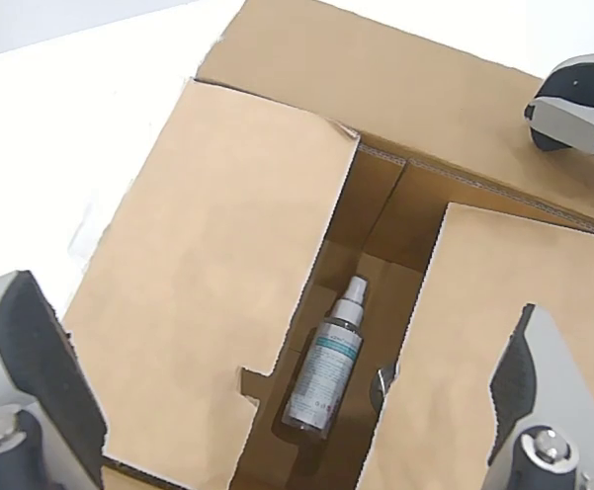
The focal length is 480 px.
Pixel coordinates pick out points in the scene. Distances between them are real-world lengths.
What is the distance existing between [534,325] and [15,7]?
162.1cm

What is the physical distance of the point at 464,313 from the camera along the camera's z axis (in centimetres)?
29.5

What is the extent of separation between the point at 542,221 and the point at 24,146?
46.8cm

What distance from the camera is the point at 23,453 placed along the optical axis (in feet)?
0.230

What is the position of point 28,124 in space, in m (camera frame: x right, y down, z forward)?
(-0.273, -0.122, 0.477)

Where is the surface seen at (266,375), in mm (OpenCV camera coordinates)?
(-16, 70, 248)

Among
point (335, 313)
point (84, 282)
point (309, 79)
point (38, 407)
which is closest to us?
point (38, 407)

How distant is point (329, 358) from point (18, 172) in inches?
13.80

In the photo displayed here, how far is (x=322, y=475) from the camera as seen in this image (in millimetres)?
368

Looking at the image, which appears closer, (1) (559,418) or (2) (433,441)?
(1) (559,418)

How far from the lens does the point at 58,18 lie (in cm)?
131.7

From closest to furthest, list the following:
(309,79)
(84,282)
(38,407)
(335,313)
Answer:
(38,407) < (84,282) < (309,79) < (335,313)

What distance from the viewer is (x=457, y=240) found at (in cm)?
31.7

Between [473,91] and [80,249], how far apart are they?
355 millimetres

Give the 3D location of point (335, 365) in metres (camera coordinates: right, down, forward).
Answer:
(0.031, 0.096, 0.373)

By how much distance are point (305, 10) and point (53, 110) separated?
0.288 m

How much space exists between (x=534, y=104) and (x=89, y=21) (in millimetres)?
1363

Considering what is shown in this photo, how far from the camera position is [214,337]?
0.829ft

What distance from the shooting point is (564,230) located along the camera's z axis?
0.307m

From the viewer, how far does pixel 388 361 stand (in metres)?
0.411

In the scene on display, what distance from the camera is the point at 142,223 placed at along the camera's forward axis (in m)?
0.274

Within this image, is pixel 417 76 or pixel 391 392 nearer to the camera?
pixel 391 392

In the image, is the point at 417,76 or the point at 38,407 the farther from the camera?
the point at 417,76
